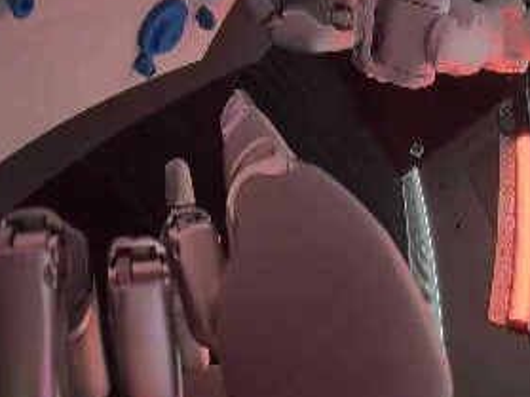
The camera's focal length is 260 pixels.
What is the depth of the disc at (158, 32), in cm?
24.7
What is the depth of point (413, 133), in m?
2.23
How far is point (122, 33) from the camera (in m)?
0.20
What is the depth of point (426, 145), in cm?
221.2
